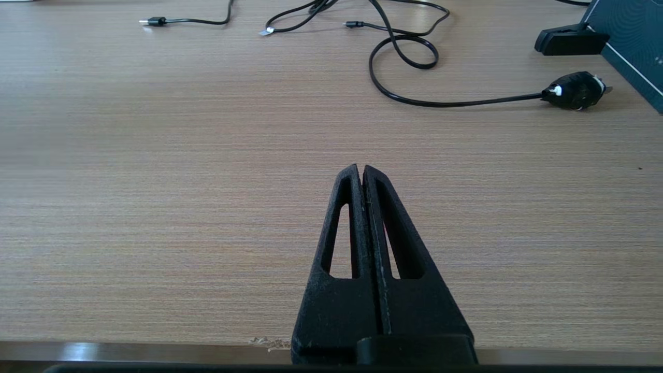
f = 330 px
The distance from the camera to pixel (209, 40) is 41.2 centimetres.
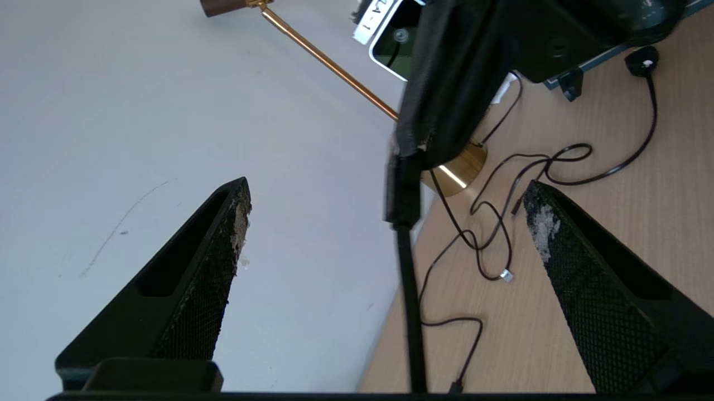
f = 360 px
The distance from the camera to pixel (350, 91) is 69.6 centimetres.
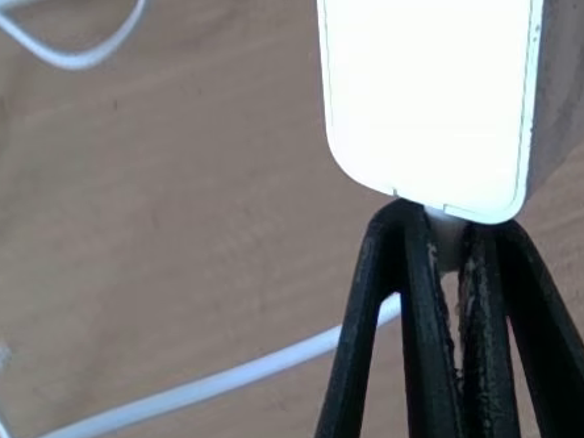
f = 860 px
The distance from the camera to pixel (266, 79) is 29.1 centimetres.
